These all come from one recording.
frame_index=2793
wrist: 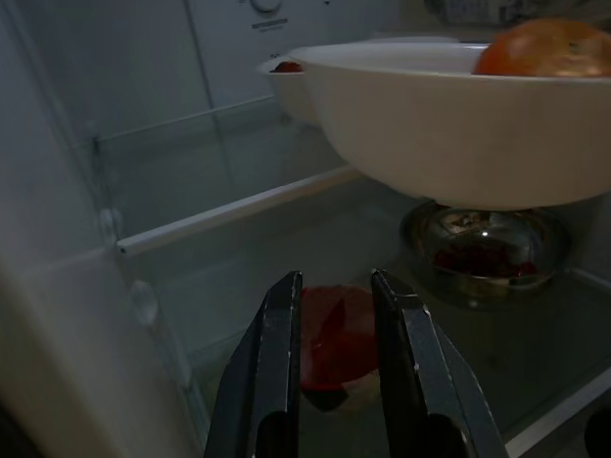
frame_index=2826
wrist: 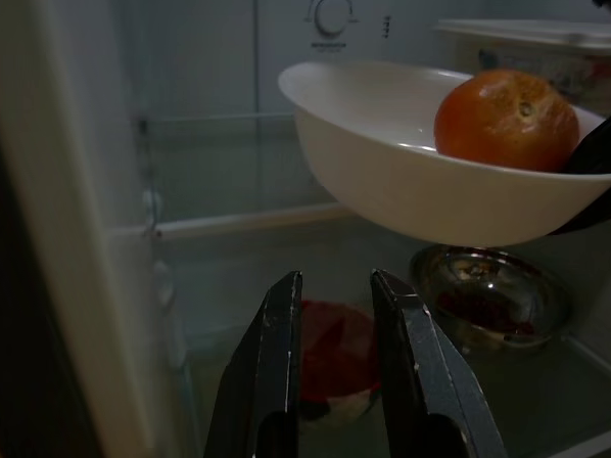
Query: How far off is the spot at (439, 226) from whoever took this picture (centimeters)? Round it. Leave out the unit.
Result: 18
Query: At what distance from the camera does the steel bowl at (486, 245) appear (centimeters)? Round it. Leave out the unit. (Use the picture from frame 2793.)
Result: 48
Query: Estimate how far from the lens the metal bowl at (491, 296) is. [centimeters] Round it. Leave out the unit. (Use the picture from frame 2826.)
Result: 49
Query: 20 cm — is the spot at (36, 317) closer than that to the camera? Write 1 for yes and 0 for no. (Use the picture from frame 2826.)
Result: 1
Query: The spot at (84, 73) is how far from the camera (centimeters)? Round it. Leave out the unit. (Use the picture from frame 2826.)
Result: 10
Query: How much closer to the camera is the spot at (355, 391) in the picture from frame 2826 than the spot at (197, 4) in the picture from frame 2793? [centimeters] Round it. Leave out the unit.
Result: 8
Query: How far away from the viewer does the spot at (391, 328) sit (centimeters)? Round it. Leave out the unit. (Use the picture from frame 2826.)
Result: 8
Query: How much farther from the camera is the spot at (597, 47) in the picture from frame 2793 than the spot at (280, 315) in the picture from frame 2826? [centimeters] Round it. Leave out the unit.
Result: 9
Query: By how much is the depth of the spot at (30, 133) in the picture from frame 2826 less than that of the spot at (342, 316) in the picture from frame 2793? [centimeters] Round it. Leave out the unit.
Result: 33
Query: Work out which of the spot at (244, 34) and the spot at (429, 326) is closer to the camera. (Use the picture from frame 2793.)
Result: spot at (429, 326)
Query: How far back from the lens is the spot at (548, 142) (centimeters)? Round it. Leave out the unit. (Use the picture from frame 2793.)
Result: 14
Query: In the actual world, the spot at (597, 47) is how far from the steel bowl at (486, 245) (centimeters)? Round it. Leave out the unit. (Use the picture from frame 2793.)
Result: 32
